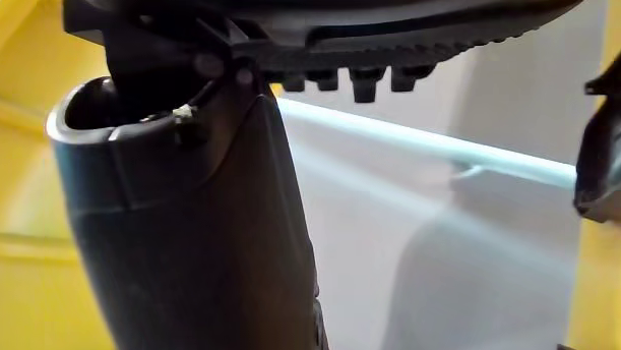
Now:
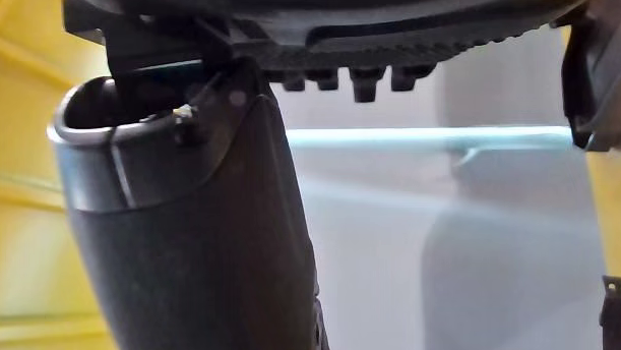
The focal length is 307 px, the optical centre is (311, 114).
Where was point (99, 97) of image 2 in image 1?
on the gripper
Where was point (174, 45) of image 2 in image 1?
on the gripper
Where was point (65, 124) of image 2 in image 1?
on the gripper
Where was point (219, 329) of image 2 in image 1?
on the gripper
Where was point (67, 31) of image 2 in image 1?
on the gripper
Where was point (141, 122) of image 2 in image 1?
on the gripper
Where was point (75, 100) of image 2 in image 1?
on the gripper
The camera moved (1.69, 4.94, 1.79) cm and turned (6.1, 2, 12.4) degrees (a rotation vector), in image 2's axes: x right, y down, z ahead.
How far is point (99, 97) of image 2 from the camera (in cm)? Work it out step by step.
Match in image 1: it moves with the camera, so can't triangulate
Estimated depth: about 6.7 cm
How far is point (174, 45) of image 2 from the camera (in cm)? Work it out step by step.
Match in image 1: it moves with the camera, so can't triangulate
Estimated depth: about 6.9 cm
